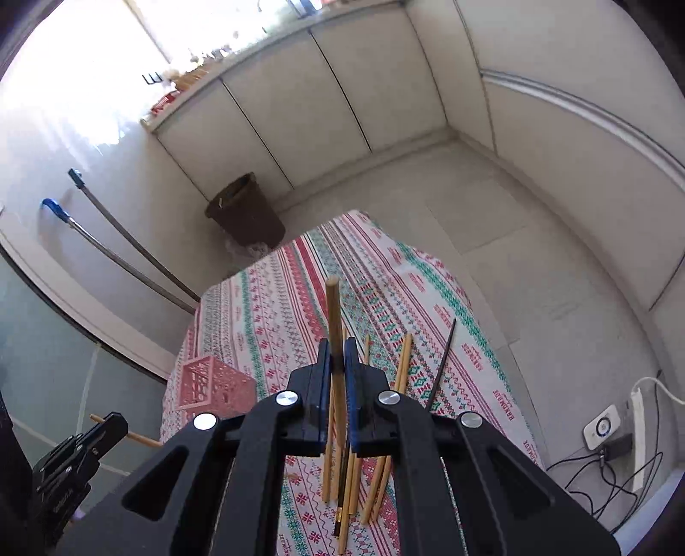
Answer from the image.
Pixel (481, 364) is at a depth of 26 cm.
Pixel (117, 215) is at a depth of 62 cm.
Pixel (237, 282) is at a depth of 58 cm.
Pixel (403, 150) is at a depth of 111 cm.
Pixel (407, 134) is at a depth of 105 cm.
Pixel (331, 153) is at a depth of 109 cm.
